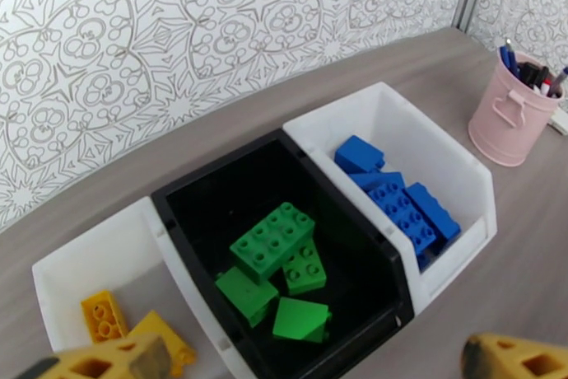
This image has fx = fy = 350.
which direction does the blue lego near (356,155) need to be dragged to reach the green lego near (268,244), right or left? left
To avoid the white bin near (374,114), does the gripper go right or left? left
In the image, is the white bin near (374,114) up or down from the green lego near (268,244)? up
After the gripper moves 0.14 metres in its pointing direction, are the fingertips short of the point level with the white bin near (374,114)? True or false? true
